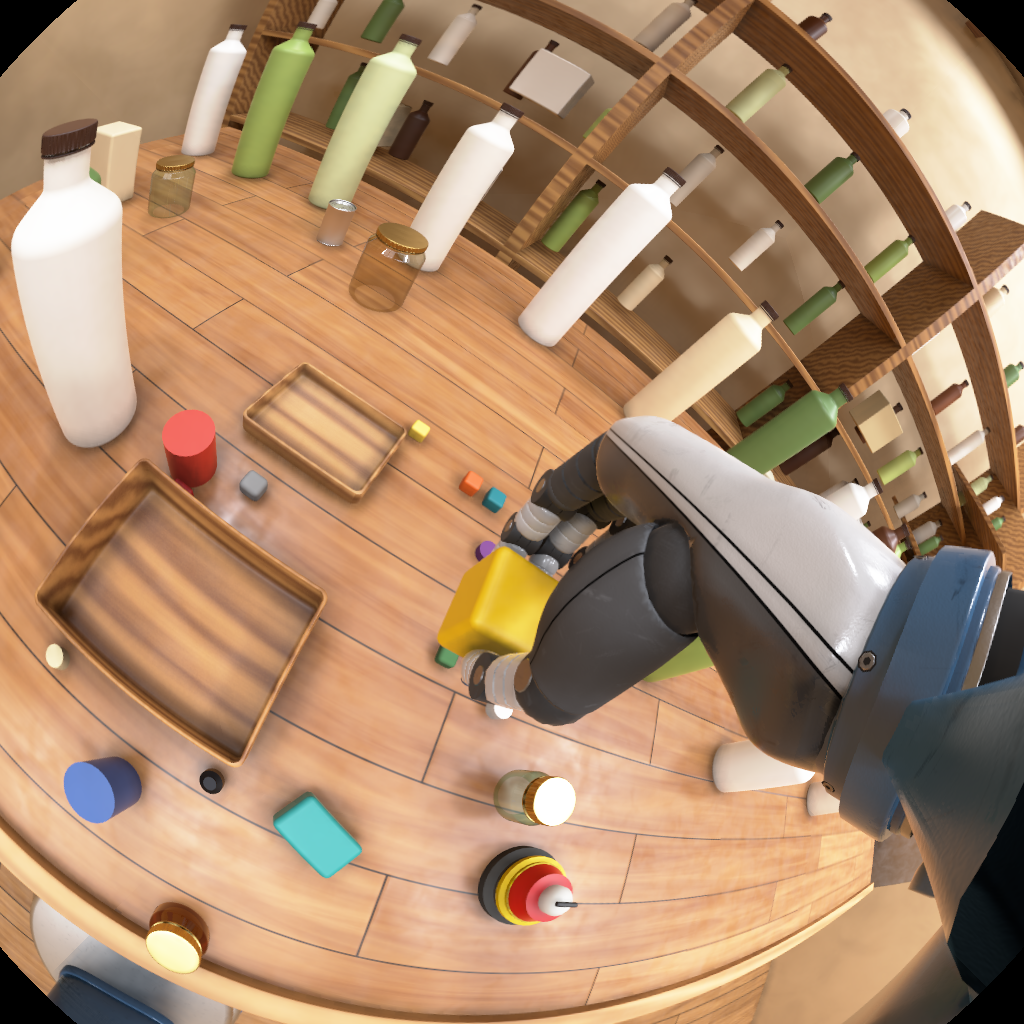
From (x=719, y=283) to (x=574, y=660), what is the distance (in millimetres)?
2306

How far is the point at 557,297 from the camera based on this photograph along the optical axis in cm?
78.0

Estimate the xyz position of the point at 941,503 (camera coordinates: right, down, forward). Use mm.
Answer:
(3020, -60, 1691)

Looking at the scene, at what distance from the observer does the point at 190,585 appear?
0.302 m

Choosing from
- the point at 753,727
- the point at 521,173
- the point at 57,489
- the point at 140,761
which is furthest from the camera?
the point at 521,173

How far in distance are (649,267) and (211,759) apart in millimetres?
1825

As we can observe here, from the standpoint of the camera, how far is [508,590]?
0.213 meters

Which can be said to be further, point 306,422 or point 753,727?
point 306,422

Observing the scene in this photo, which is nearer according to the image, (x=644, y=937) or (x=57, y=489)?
(x=57, y=489)

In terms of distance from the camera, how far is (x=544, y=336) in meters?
0.858

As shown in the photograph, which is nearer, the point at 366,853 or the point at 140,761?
the point at 140,761

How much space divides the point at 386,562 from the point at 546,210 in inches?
53.44

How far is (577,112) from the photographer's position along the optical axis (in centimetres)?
125.8

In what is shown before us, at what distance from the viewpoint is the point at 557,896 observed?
26.6cm

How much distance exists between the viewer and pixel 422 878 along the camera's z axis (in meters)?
0.282

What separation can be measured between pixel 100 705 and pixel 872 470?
11.656 feet

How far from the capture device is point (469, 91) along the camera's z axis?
850 mm

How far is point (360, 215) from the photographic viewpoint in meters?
0.782

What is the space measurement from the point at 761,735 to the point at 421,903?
42.4 cm

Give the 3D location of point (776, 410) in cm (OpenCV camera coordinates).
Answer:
(126.5, -48.5, 161.0)

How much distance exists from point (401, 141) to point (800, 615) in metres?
1.943

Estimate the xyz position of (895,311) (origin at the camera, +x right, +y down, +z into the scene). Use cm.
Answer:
(171.2, -89.5, 106.2)

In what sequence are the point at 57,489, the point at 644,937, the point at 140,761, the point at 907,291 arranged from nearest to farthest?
the point at 140,761 < the point at 57,489 < the point at 644,937 < the point at 907,291
